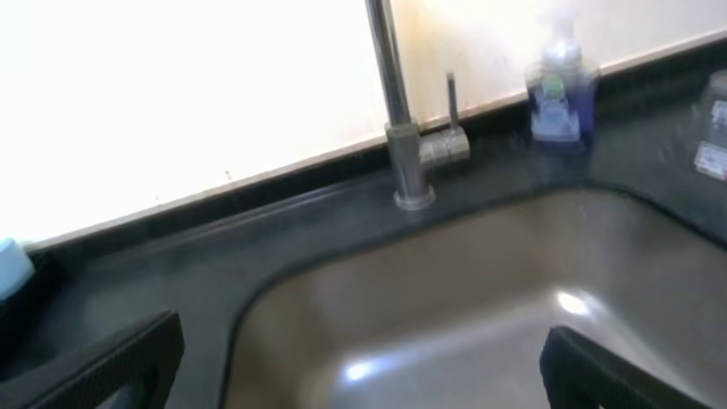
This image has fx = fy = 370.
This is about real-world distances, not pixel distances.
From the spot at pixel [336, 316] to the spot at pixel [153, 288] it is 0.218 m.
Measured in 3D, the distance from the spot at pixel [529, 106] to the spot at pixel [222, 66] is 0.396 m.
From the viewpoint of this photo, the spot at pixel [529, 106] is 0.492 m away.
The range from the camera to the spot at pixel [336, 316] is 0.447 m.
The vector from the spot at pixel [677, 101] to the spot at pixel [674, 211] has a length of 0.259 m.
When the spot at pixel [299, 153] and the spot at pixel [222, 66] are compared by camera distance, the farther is the spot at pixel [299, 153].
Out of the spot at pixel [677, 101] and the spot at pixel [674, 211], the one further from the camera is the spot at pixel [677, 101].
